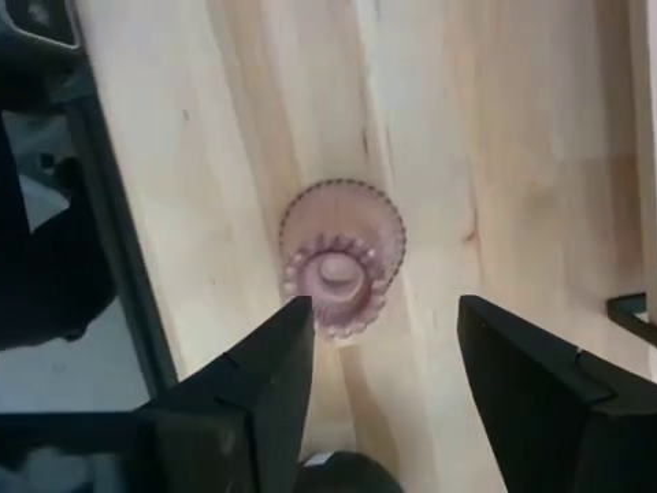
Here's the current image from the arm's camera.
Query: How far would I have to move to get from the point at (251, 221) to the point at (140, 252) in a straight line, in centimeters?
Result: Estimated: 7 cm.
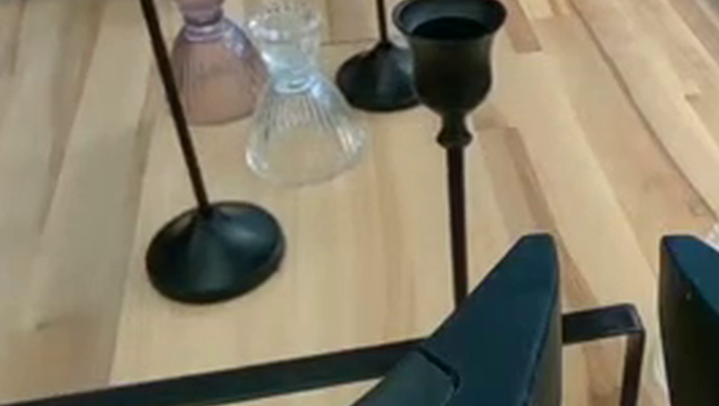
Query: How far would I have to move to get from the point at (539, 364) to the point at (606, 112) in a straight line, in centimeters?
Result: Estimated: 58 cm.
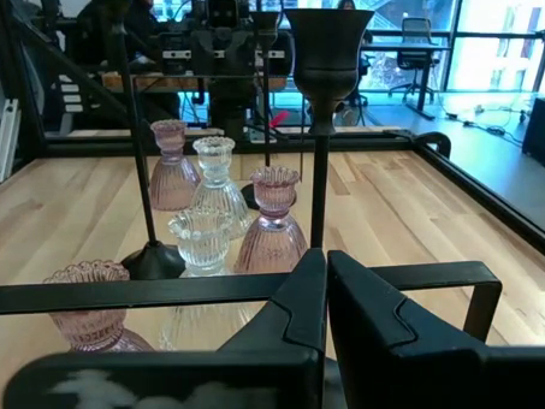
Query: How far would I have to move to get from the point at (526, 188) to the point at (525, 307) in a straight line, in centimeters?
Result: Estimated: 298 cm.
